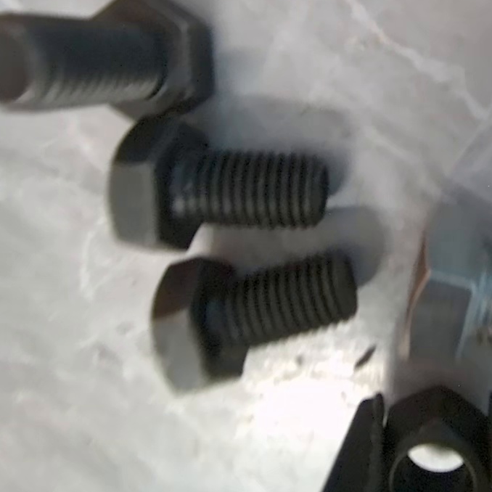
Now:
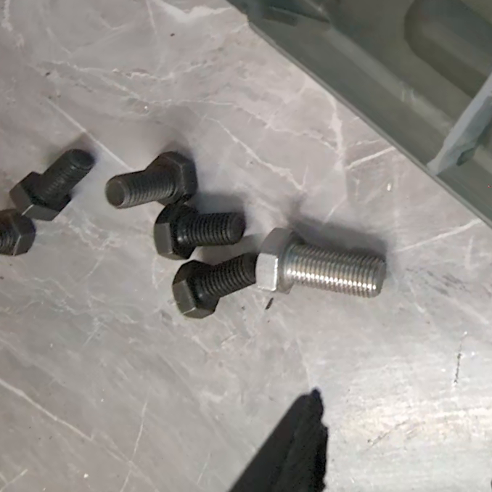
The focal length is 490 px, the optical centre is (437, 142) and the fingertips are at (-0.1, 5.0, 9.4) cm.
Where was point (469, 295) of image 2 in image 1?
out of view
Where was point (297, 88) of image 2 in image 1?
out of view
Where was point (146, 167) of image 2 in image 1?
[89, 18]
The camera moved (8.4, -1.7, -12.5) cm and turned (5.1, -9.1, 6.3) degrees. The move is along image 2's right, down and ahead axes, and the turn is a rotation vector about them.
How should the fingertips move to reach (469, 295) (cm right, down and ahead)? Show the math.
Match in image 1: out of view, so can't triangulate
Depth ≈ 19.9 cm
Right of the camera ≈ 1.3 cm
Down from the camera ≈ 5.8 cm
From the fingertips = (right, down, depth) − fingertips = (1.3, 5.8, 19.9) − (-0.1, 5.0, 9.4) = (1.4, 0.8, 10.5) cm
Between the fingers? no
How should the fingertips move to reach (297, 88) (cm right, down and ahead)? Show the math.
Match in image 1: out of view, so can't triangulate
Depth ≈ 21.2 cm
Right of the camera = (x − centre x) × depth / focal length = (297 − 437) × 21.2 / 490 = -6.1 cm
Down from the camera = (y − centre y) × depth / focal length = (88 − 142) × 21.2 / 490 = -2.3 cm
From the fingertips = (right, down, depth) − fingertips = (-6.1, -2.3, 21.2) − (-0.1, 5.0, 9.4) = (-6.0, -7.3, 11.8) cm
Between the fingers? no
